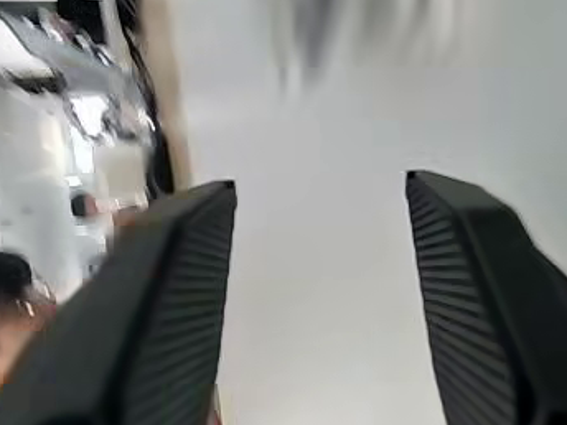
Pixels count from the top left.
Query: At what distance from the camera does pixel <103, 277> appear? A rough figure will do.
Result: 7 centimetres
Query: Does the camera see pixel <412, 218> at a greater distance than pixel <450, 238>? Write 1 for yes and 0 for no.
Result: 1
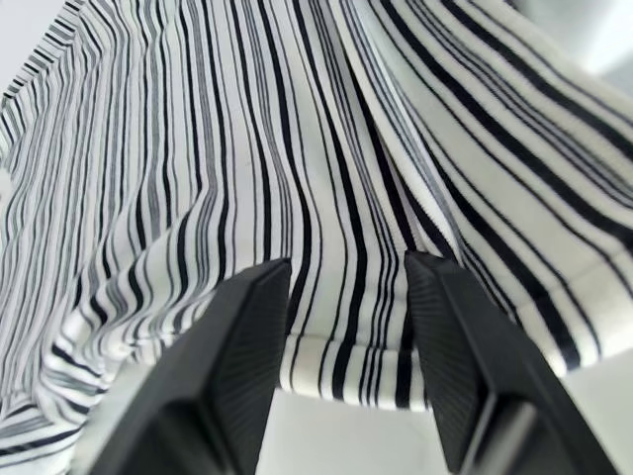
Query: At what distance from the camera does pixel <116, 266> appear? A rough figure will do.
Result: 18 centimetres
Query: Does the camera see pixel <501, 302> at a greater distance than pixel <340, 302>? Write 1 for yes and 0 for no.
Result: 0
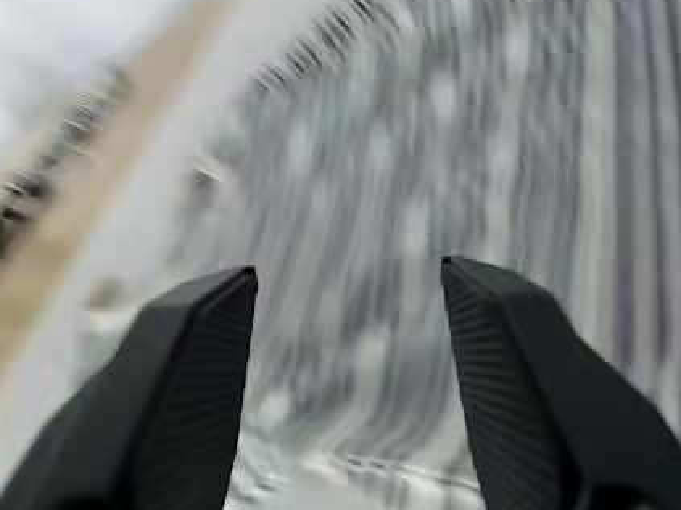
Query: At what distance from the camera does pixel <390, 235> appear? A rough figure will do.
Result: 26 centimetres
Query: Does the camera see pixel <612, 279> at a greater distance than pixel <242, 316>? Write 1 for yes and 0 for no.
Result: 1
